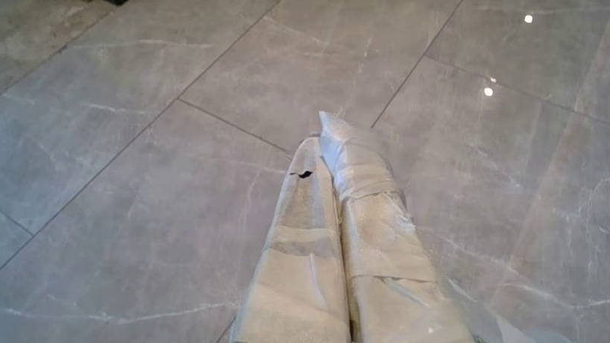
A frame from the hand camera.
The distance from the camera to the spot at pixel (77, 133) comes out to 40 inches.
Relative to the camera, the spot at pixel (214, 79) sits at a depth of 44 inches.
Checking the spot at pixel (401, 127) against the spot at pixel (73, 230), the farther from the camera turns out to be the spot at pixel (401, 127).
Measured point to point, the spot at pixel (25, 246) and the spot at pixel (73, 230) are 3 inches apart.
